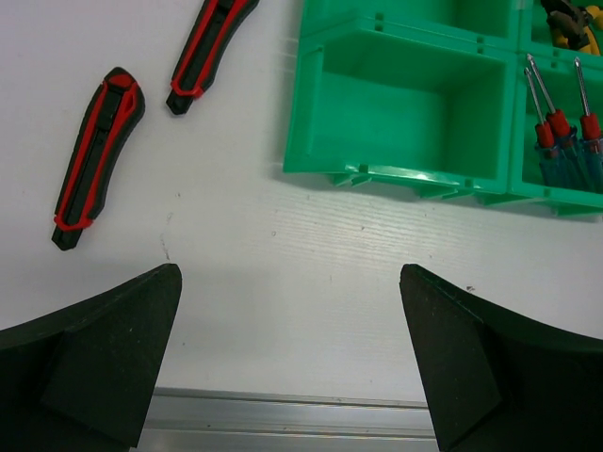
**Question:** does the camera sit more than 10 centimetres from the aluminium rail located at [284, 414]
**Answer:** Yep.

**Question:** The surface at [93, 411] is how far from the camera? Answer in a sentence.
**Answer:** The distance between the lens and the surface at [93, 411] is 8.9 centimetres.

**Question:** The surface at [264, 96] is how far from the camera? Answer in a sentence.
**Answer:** The surface at [264, 96] has a depth from the camera of 34.3 centimetres.

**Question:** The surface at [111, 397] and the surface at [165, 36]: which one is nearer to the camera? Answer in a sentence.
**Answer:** Looking at the surface at [111, 397] and the surface at [165, 36], what sits nearer the lens is the surface at [111, 397].

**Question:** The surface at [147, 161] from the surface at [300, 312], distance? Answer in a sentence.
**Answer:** As the crow flies, the surface at [147, 161] to the surface at [300, 312] is 19.2 centimetres.

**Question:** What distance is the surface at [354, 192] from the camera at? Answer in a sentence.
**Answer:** The distance from the camera to the surface at [354, 192] is 35.4 centimetres.

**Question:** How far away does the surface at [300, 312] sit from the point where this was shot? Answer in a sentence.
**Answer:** From where the picture was taken, the surface at [300, 312] is about 34.1 centimetres away.

